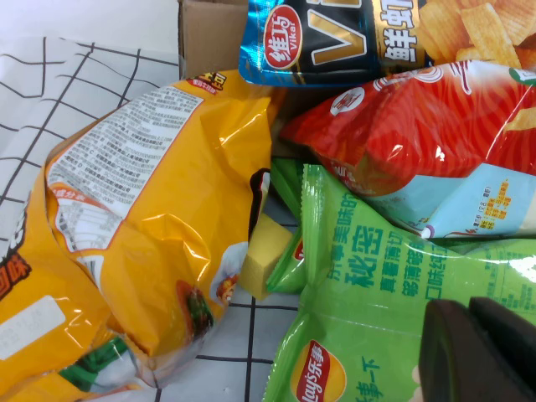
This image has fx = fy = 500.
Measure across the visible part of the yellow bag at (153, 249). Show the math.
Actual size ≈ 11.5 cm
Edge pixels: (27, 203), (237, 280)
Size in the image = √((237 − 27)² + (280 − 203)²) = 224 px
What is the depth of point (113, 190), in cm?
25.5
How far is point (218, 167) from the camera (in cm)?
28.7
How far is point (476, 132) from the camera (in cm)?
23.9
